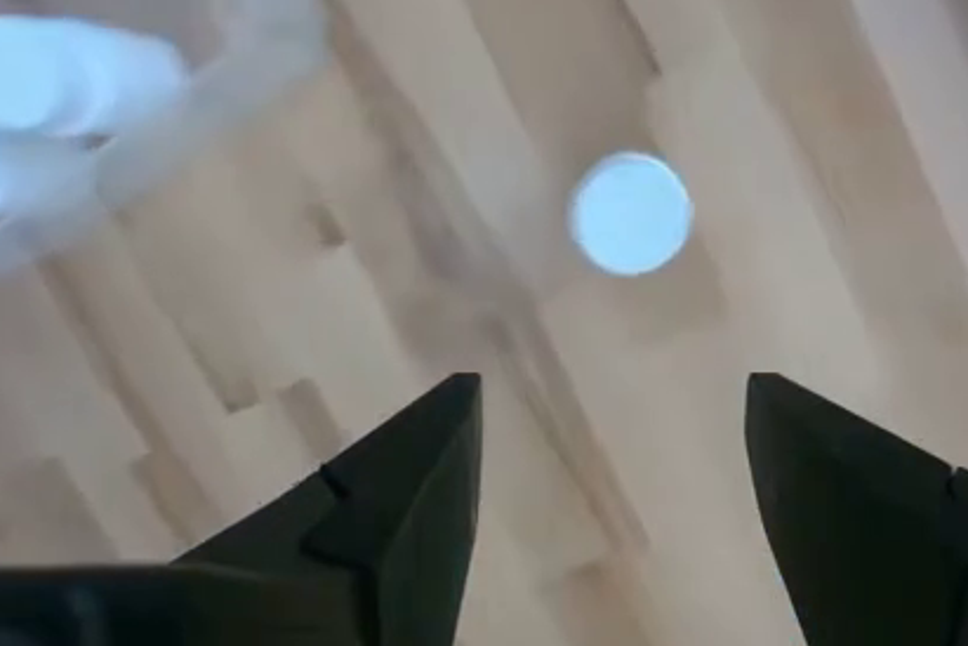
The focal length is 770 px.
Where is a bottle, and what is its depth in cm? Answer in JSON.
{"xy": [52, 76], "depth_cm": 24.6}
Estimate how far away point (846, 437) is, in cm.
8.3
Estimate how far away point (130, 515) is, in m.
0.356
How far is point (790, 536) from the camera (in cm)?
9.1
